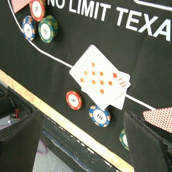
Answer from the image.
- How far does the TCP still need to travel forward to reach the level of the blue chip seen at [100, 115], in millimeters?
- 90 millimeters
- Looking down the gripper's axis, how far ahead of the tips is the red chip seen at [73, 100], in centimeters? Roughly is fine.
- 14 centimeters
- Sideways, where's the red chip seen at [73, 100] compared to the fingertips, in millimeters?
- 16 millimeters left
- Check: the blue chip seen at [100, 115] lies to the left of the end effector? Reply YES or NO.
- NO
